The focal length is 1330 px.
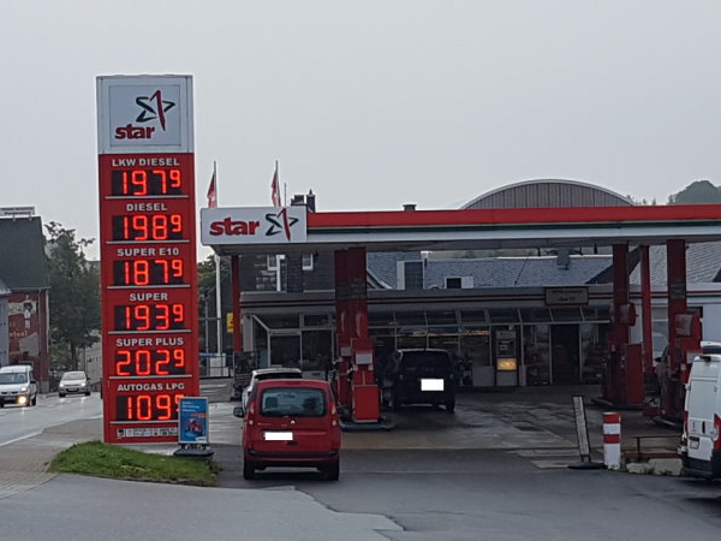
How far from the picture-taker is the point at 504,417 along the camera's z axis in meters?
35.6

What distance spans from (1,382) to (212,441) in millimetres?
31472

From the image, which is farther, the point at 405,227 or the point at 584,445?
the point at 405,227

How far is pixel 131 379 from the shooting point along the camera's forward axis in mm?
23288

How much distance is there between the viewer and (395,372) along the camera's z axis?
37362 mm

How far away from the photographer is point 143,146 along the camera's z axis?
2344cm

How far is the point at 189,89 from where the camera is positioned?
77.9ft

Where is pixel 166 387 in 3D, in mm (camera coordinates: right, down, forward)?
(-3387, 2046, 23350)

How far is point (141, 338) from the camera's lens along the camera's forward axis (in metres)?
23.4

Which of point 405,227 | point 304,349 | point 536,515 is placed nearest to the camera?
point 536,515

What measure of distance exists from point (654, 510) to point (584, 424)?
6233 mm

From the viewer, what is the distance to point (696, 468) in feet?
63.3

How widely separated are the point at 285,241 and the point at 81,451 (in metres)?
8.70

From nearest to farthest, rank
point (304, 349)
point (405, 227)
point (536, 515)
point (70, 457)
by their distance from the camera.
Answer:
point (536, 515) → point (70, 457) → point (405, 227) → point (304, 349)

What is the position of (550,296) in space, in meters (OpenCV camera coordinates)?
(6.79, 0.92, 47.30)

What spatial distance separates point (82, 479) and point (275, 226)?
10.5 m

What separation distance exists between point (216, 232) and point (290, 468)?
307 inches

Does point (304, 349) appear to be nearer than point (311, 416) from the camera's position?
No

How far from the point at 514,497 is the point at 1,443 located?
44.7 ft

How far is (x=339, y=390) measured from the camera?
3500 centimetres

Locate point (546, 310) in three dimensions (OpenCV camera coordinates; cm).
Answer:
(692, 150, 4949)

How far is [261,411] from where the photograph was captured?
2075cm

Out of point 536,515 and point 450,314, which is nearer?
point 536,515
